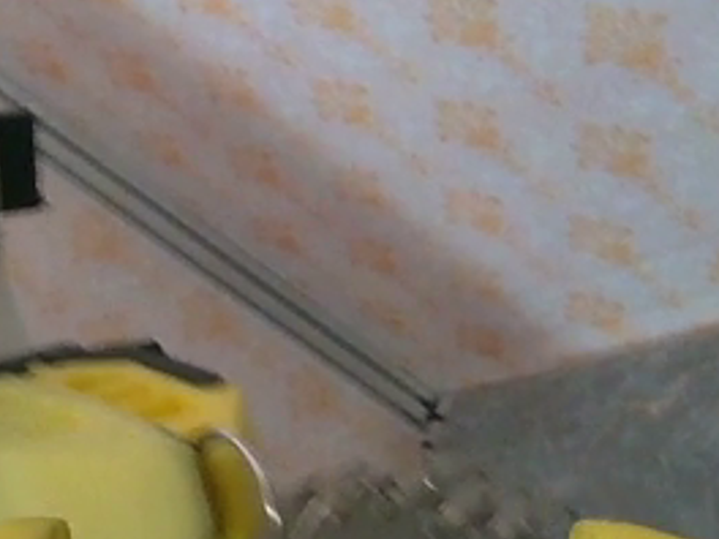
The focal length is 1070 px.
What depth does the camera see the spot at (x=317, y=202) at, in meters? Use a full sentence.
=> The z-distance from the camera to the spot at (x=317, y=202) is 0.84 m.
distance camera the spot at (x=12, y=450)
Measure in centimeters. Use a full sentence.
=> The spot at (x=12, y=450) lies at roughly 15 cm from the camera.
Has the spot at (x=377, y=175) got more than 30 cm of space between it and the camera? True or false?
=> true
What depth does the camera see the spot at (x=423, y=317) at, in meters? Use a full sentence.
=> Along the camera's viewing axis, the spot at (x=423, y=317) is 0.93 m out.
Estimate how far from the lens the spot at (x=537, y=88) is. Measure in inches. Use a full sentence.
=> The spot at (x=537, y=88) sits 25 in from the camera.
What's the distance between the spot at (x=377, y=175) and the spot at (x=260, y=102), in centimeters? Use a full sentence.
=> A straight line from the spot at (x=377, y=175) to the spot at (x=260, y=102) would be 10 cm long.
